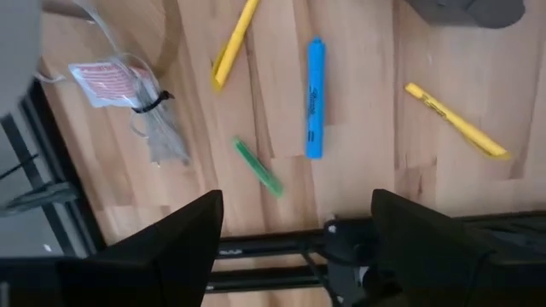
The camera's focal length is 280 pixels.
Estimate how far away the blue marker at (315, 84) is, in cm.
28.5
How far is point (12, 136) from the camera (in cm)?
31.9
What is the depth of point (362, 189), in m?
0.325
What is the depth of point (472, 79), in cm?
27.6
